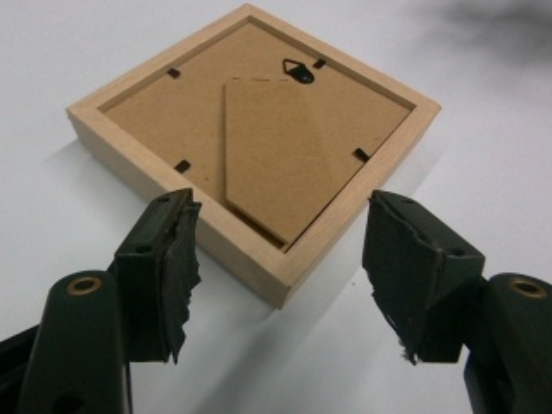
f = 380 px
Depth to the surface at 223,57, please. [mm] Use a full sentence.
The z-distance from the camera to the surface at 223,57 is 188 mm.
Depth to the surface at 373,95, please. [mm] Use a full sentence.
The z-distance from the camera to the surface at 373,95 is 186 mm.
Depth to the surface at 426,250, please. [mm] Use a full sentence.
The z-distance from the camera to the surface at 426,250 is 76 mm.
Depth to the surface at 480,114, please. [mm] Use a full sentence.
The z-distance from the camera to the surface at 480,114 is 231 mm.
